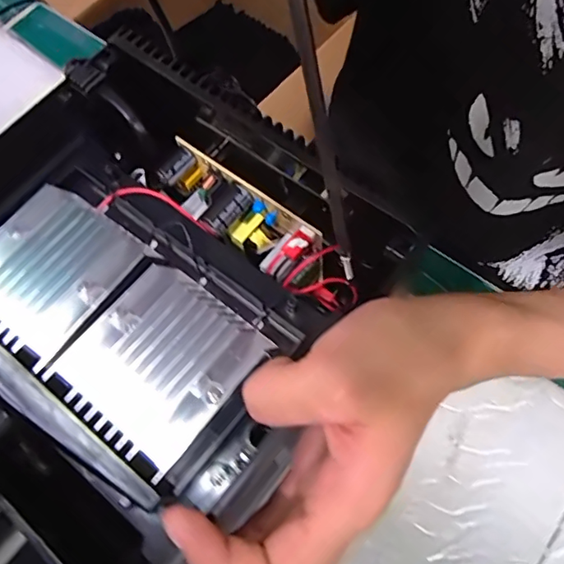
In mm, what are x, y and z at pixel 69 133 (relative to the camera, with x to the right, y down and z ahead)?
(-115, -80, 286)

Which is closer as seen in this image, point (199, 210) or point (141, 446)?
point (141, 446)

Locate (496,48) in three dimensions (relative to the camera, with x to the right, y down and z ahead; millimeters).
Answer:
(102, -111, 249)

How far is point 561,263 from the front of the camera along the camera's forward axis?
329mm

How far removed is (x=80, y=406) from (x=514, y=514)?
9.27 inches

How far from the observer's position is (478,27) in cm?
25.0

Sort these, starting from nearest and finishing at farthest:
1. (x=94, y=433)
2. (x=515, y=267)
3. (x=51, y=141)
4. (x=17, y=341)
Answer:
(x=94, y=433) < (x=17, y=341) < (x=51, y=141) < (x=515, y=267)

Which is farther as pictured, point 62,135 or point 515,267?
point 515,267

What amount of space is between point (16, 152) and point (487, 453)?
0.302 m

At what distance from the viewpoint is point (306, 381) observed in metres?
0.175

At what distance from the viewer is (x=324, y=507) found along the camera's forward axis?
174mm

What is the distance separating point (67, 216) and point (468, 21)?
0.219m

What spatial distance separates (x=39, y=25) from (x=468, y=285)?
44.6cm

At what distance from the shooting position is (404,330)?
18.7cm

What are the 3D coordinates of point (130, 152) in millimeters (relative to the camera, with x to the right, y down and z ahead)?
(-90, -77, 315)

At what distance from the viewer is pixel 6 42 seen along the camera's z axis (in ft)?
1.566

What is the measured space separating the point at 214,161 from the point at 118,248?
0.227 feet

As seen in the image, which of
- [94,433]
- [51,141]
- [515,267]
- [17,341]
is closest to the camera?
[94,433]

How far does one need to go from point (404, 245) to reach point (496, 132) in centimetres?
10.0

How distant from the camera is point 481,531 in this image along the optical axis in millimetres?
288

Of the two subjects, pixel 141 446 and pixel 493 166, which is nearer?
pixel 141 446

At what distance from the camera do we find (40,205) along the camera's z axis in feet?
0.873

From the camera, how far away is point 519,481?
0.297 meters
